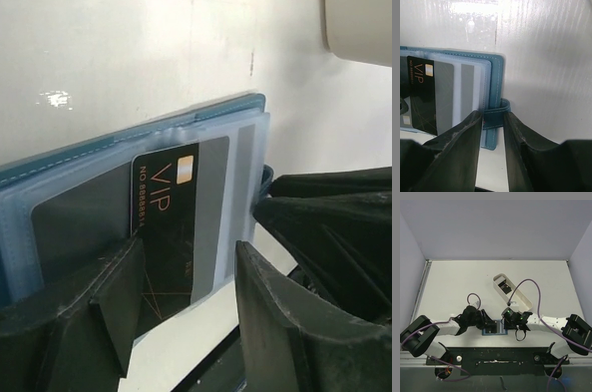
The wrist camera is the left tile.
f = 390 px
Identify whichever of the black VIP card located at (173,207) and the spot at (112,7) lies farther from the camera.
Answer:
The black VIP card located at (173,207).
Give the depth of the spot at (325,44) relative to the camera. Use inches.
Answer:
10.0 in.
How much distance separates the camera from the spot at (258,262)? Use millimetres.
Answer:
113 mm.
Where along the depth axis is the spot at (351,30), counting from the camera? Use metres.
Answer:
0.230 m.
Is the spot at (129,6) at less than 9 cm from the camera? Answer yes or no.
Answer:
No.
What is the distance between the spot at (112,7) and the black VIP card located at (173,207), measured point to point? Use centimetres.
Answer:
7.8 cm.
